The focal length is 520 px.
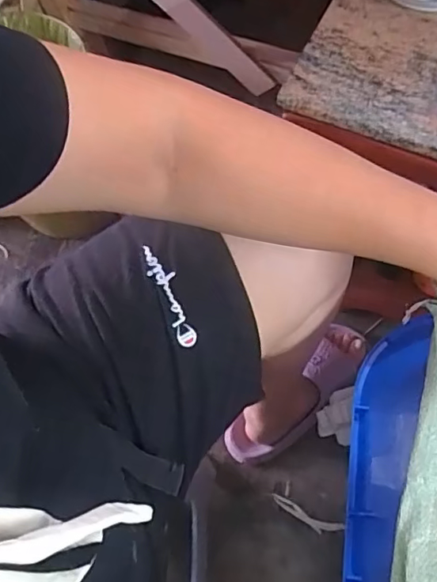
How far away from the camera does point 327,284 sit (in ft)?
1.570

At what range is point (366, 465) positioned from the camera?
54.8 cm

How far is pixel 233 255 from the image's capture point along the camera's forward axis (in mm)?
415

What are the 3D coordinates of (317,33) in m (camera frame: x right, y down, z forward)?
(0.106, -0.261, 0.528)

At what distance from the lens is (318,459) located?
80.2 centimetres

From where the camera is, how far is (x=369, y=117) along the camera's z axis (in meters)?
0.473

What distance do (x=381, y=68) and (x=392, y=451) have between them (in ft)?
1.278

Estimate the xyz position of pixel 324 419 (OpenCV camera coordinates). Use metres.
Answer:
(0.170, 0.198, 0.786)

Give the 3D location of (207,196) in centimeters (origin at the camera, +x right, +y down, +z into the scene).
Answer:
(-0.3, -5.8, 33.1)

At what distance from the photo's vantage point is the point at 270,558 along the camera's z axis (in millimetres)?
769

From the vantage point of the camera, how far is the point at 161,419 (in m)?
0.436

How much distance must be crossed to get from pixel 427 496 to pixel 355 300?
45.7 centimetres

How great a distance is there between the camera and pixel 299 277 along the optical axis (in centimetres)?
44.9

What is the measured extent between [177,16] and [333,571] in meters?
0.898

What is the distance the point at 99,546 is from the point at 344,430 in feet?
1.913

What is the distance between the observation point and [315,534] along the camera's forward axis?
76.3cm

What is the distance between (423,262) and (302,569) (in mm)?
590
